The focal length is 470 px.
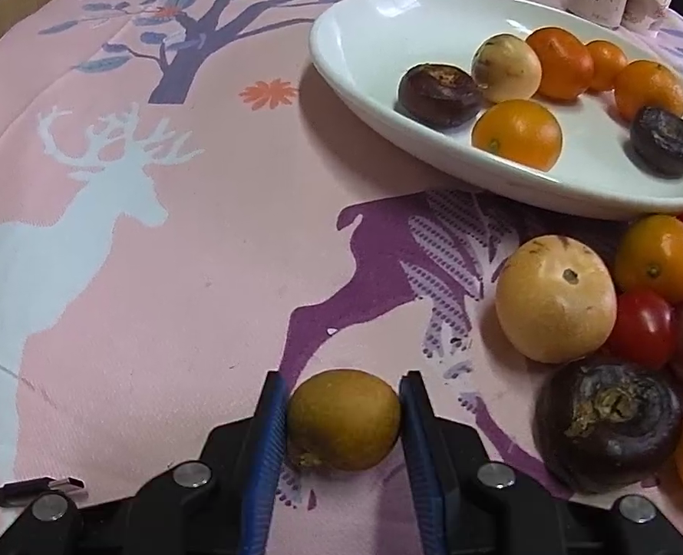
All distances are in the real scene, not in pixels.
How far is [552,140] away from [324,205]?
98 millimetres

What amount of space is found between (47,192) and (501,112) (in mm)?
203

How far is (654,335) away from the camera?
0.429 ft

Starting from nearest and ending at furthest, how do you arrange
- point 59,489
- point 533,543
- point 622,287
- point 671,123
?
point 533,543 → point 59,489 → point 622,287 → point 671,123

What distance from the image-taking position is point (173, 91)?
254mm

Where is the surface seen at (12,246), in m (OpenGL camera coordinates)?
(-0.140, 0.013, -0.166)

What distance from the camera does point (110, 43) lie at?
31.0cm

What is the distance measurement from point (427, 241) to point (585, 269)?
0.215ft

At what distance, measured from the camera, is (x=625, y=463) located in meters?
0.107

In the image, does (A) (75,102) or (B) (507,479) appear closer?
(B) (507,479)

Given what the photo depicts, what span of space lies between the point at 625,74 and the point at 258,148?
0.718 ft

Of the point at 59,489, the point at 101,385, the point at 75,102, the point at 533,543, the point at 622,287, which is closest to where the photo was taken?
the point at 533,543

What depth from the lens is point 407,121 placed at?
0.550 ft

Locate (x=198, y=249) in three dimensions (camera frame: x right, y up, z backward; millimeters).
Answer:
(-55, 11, -174)

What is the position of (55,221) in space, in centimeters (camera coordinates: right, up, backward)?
(-12.4, 2.4, -17.7)

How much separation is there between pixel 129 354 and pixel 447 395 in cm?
10.2

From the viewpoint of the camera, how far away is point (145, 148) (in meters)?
0.216

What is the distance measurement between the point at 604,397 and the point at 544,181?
0.076 metres

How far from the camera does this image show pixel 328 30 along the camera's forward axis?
0.236 meters

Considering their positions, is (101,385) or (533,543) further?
(101,385)

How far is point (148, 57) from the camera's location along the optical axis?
0.943ft

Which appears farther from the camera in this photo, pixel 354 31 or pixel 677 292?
pixel 354 31

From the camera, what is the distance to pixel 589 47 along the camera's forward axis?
24.9cm
